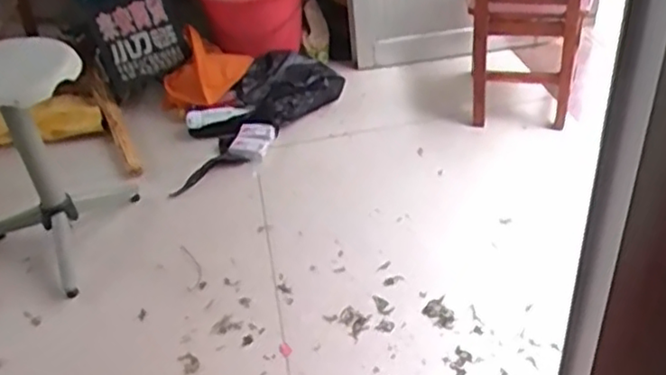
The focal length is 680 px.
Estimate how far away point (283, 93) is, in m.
1.878
